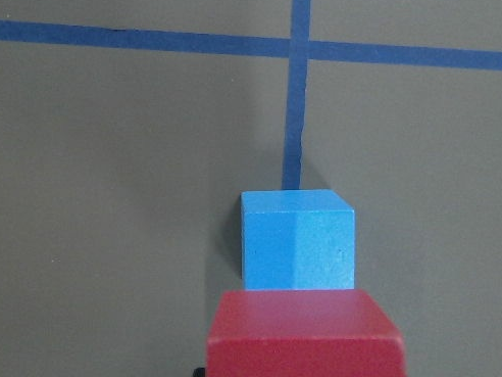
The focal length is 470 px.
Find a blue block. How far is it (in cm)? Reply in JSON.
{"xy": [297, 231], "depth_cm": 20.3}
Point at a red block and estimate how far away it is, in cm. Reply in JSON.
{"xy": [267, 333], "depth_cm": 12.6}
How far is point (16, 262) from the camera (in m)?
0.246
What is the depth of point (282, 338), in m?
0.124
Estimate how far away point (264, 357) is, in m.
0.122
